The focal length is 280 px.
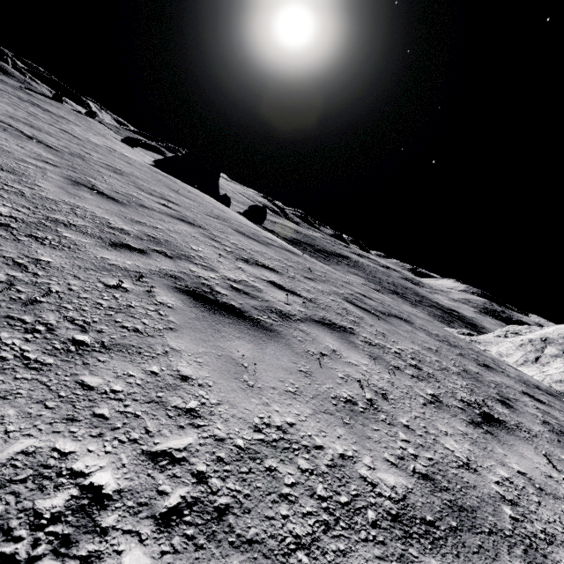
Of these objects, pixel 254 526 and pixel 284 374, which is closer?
pixel 254 526

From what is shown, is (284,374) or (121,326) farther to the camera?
(284,374)

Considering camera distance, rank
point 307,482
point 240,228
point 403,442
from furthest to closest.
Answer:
point 240,228 > point 403,442 > point 307,482

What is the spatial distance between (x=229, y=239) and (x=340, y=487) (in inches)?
230

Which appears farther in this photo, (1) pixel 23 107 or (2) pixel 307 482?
(1) pixel 23 107

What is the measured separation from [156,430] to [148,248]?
9.10 feet

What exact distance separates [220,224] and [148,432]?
7.46 meters

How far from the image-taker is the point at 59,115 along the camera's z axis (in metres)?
25.3

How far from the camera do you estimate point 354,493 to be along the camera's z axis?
4.88 ft

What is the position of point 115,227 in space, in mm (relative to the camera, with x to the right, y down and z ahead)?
(-2223, -725, 3773)

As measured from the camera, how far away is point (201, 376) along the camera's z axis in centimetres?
181

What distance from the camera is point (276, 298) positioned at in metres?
4.05

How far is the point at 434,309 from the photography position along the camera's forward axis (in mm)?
57594

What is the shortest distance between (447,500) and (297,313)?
2435 millimetres

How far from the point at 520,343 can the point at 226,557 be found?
65.2 ft

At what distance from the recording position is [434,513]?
1604 mm

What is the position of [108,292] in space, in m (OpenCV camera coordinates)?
(-1.38, 0.08, 2.25)

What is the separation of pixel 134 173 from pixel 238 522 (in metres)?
11.8

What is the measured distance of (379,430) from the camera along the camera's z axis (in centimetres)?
212

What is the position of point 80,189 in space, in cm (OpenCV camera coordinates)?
(-345, -159, 483)

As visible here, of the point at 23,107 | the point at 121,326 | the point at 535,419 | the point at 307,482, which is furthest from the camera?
the point at 23,107

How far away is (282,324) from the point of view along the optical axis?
126 inches

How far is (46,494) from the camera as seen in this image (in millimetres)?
939
